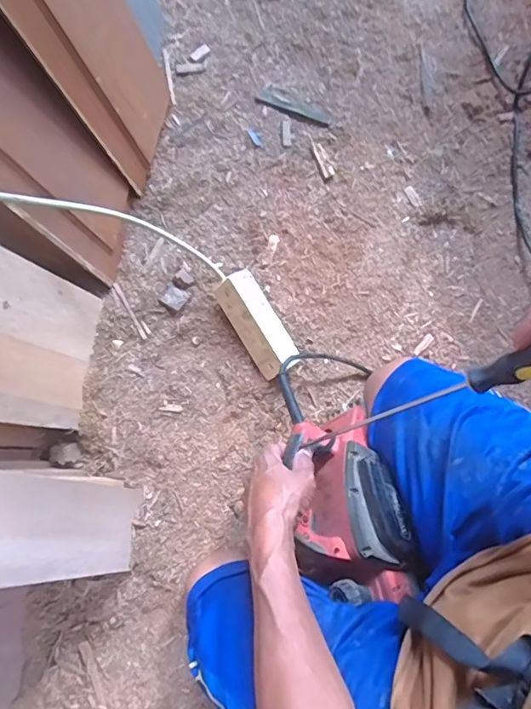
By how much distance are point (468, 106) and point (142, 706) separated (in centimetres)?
104.9

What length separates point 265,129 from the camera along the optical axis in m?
0.830

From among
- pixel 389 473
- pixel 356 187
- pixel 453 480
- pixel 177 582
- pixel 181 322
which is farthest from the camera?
pixel 356 187

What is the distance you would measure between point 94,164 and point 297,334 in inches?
14.73

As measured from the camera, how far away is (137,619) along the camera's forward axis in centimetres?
65.6

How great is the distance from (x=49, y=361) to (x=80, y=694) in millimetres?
436

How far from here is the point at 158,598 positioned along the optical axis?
2.143ft

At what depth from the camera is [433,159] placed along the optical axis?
86.0cm

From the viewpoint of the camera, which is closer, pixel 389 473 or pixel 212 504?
pixel 389 473

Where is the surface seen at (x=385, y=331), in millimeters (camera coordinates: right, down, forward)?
(188, -37, 772)

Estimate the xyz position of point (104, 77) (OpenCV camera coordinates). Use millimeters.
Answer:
(-207, -354, 634)

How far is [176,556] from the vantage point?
66.4 centimetres

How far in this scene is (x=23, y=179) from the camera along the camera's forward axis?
22.88 inches

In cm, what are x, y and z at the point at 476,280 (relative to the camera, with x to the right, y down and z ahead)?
(35.0, -12.2, 81.9)

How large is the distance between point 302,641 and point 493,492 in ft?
0.796

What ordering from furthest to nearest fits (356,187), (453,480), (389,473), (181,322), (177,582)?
(356,187) → (181,322) → (177,582) → (389,473) → (453,480)

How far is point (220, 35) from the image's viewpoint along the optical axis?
866mm

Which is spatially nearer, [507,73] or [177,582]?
[177,582]

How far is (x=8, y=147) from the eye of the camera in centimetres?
55.9

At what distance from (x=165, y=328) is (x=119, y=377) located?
3.92 inches

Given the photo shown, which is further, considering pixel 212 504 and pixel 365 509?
pixel 212 504

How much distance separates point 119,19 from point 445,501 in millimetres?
711

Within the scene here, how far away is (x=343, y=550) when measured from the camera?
568 mm
